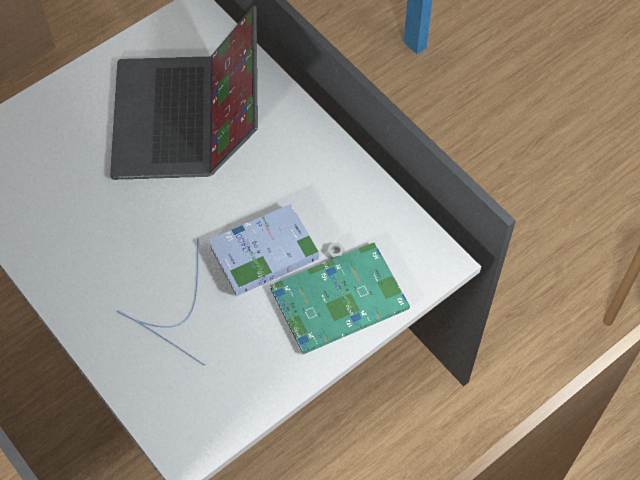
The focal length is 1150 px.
The range from the camera to the book located at x=264, y=249 is 240 cm.
The range from the camera to the laptop located at x=186, y=109 is 260 cm.
The range from the camera to point x=305, y=297 is 236 cm.
The range from the camera to point x=399, y=342 is 312 cm.
